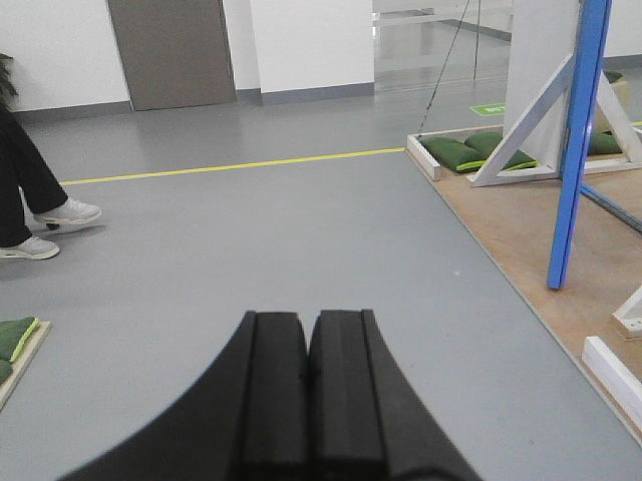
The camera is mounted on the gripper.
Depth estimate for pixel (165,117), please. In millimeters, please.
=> ~3968 millimeters
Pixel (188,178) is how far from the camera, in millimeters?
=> ~2702 millimeters
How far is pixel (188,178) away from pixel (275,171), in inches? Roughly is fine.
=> ~19 inches
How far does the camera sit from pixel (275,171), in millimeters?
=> ~2683 millimeters
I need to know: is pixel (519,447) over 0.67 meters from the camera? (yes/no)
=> Yes
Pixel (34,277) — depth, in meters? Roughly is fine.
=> ~1.90 meters
